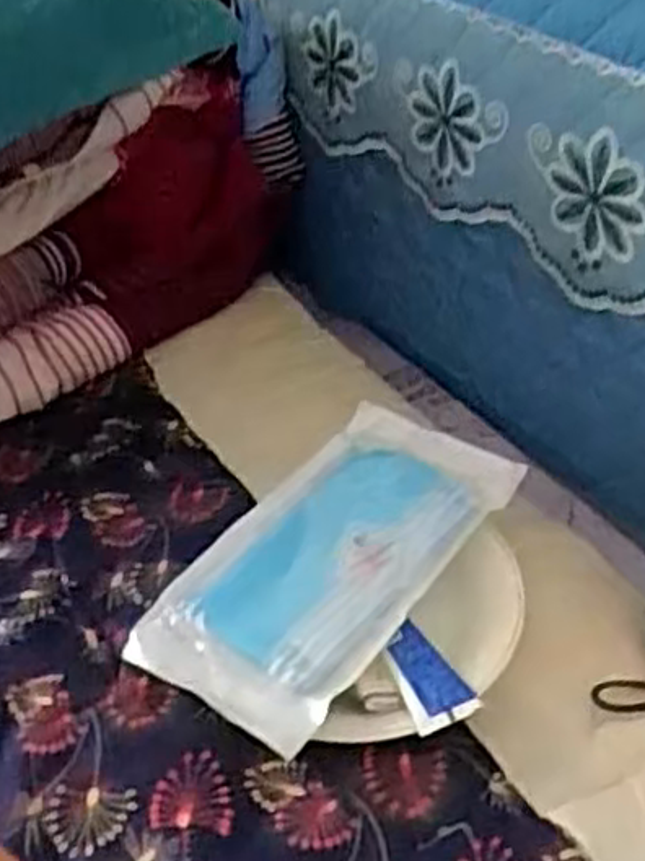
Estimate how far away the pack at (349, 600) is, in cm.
66.0
